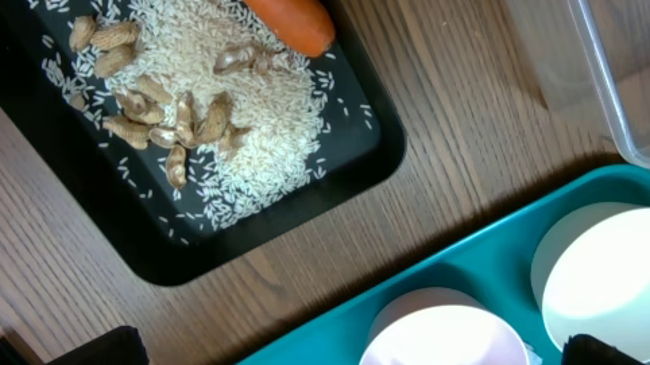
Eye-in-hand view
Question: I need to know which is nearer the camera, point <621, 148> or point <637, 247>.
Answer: Point <621, 148> is closest.

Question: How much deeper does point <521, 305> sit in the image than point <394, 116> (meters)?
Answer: My estimate is 0.061 m.

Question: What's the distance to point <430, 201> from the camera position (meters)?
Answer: Depth: 0.303 m.

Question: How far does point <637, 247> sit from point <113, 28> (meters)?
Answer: About 0.371 m.

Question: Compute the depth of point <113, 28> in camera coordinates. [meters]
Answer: Estimated at 0.265 m.

